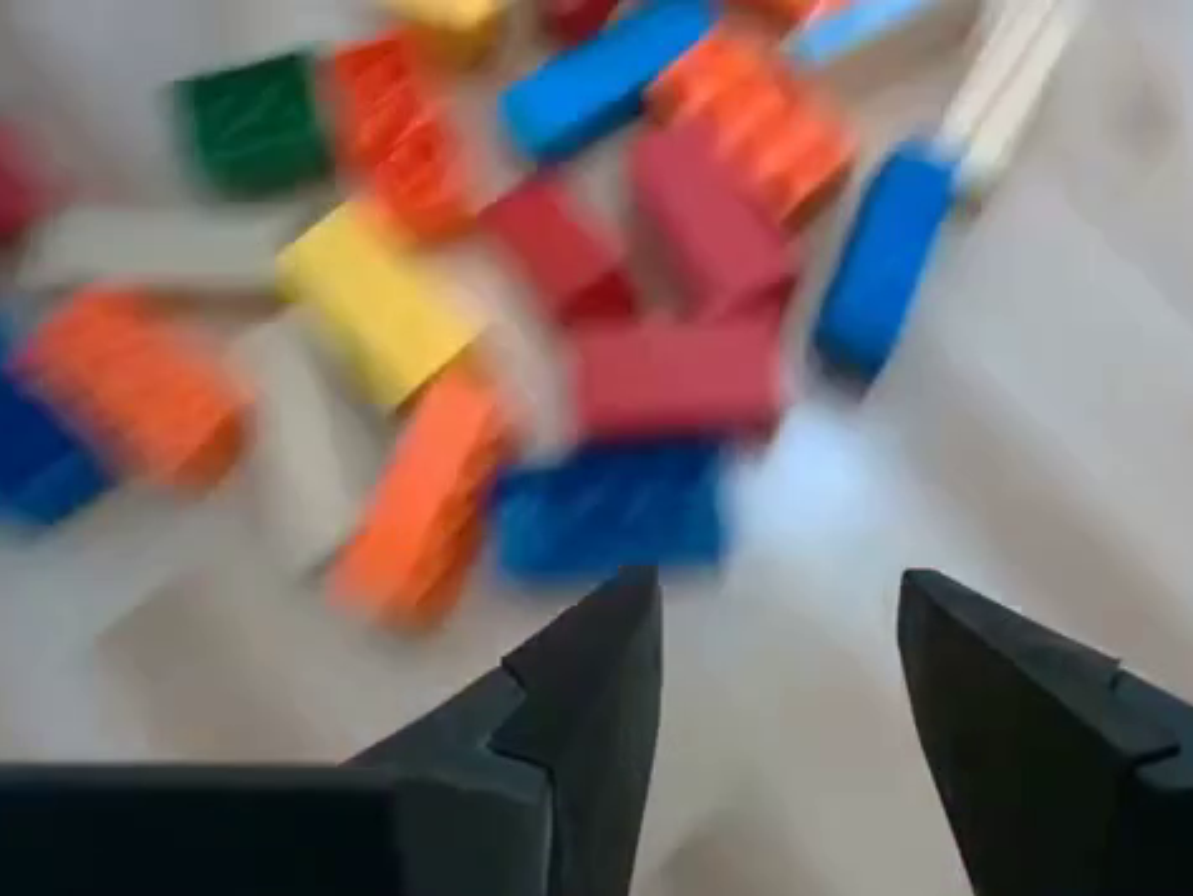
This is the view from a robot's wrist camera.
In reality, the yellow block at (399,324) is 3.2 cm wide.
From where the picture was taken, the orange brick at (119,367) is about 23.5 cm away.
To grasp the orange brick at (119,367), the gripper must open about 3.7 cm.
